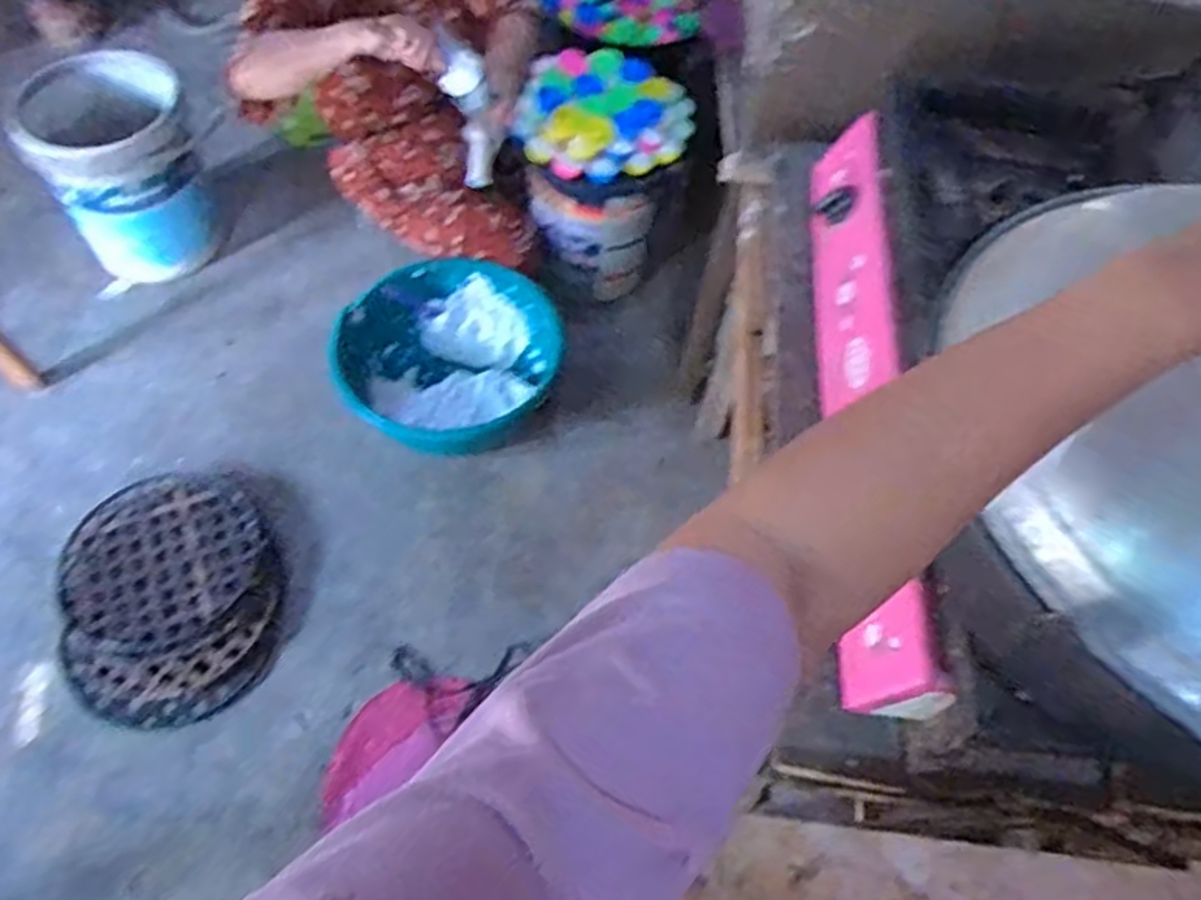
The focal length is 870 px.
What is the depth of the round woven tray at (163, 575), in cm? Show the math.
Opposite edges: (56, 567), (263, 565)
True size ≈ 35.8 cm
Apparent size = sqrt((263 - 56)^2 + (567 - 565)^2) = 207 px
Distance = focal length * true size / apparent size = 870 * 35.8 / 207 = 150.5 cm
